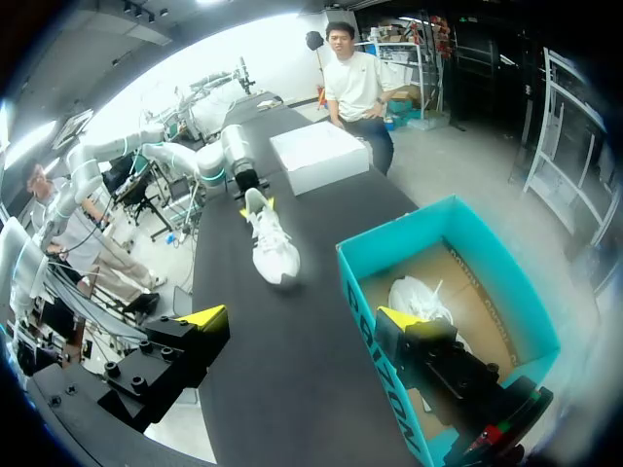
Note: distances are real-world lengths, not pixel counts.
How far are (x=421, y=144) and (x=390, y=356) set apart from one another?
2.850 meters

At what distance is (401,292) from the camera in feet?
1.102

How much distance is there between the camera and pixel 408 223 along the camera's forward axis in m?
0.348

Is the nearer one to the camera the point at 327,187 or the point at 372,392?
the point at 372,392

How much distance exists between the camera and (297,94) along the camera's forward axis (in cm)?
408.5

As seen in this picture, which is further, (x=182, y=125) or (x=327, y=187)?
(x=182, y=125)

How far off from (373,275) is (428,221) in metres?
0.168

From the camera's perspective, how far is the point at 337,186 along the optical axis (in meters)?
0.679

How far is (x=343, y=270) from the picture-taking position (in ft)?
1.111

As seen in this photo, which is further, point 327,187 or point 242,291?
point 327,187

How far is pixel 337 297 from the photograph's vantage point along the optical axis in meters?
0.430

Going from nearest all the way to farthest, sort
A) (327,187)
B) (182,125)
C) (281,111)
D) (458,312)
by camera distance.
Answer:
1. (458,312)
2. (327,187)
3. (281,111)
4. (182,125)

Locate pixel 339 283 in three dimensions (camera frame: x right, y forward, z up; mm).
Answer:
(77, 449, -107)

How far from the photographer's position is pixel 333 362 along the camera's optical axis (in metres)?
0.339

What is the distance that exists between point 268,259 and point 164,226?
2.570m

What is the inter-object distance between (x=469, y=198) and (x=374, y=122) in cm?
115.8

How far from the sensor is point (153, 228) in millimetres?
2366

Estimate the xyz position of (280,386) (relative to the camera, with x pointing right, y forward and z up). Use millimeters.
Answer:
(-48, 324, -298)

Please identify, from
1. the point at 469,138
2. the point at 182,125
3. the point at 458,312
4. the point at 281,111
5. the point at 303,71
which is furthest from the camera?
the point at 303,71

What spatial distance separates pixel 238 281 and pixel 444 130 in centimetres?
346.7

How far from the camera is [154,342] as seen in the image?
0.059 metres

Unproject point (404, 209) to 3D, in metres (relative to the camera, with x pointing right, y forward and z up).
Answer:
(0.288, 0.543, 0.076)

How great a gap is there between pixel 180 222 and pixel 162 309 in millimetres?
1299
